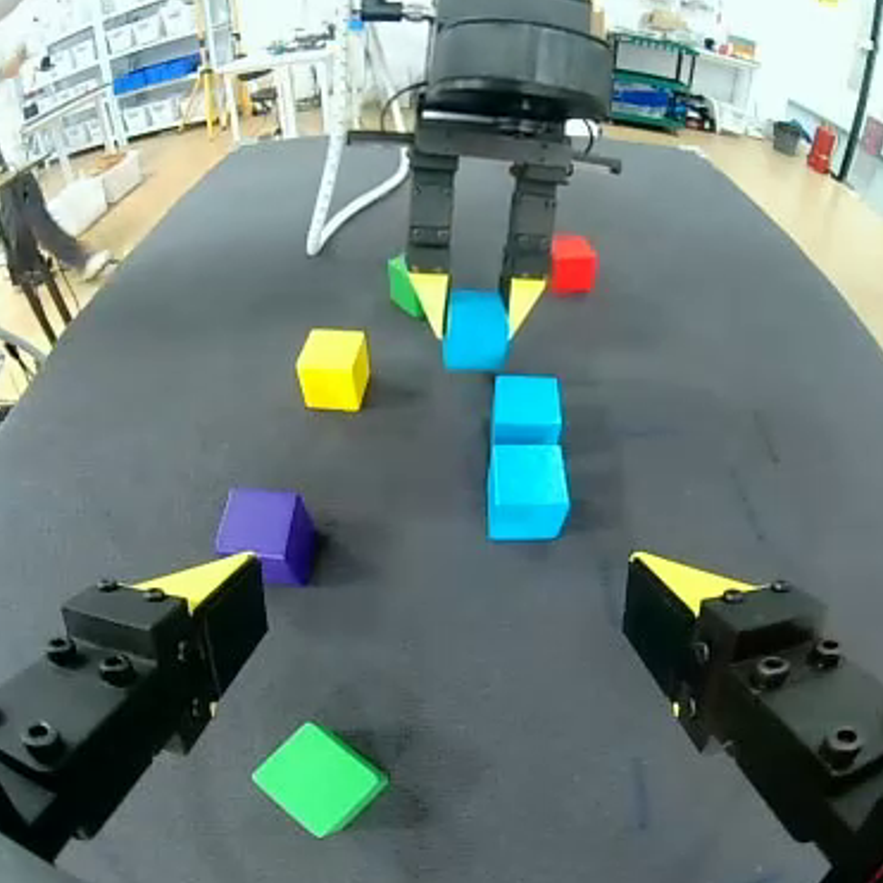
how far is it the light-blue cube at [529, 486] to the red cube at [572, 253] ~19.4 centimetres
will need to grip the blue cube at [477, 336], how wide is it Just about 3.2 centimetres.
How about the light-blue cube at [529, 486], does it exceed 2 centimetres across? (yes/no) yes
What depth does the camera see the light-blue cube at [529, 486] at? It's about 19.7 centimetres away.
Of the red cube at [572, 253] and the green cube at [322, 784], which lies nearer to the camera? Looks like the green cube.
